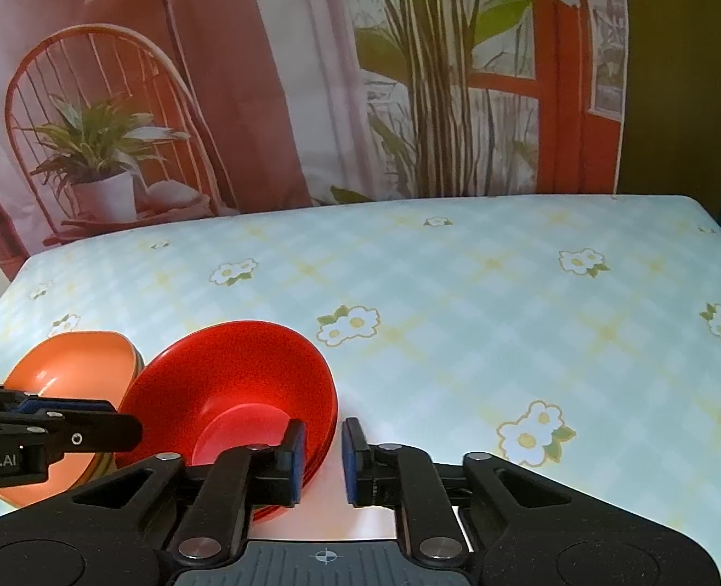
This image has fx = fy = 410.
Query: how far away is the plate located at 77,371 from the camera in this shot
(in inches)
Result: It's about 10.5 in away.
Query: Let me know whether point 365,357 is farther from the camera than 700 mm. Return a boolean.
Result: False
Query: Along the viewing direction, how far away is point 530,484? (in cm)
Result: About 7.3 cm from the camera.
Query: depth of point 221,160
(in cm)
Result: It's about 49.7 cm away.
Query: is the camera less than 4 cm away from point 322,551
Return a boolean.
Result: False
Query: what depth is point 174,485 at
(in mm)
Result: Point 174,485 sits about 71 mm away.
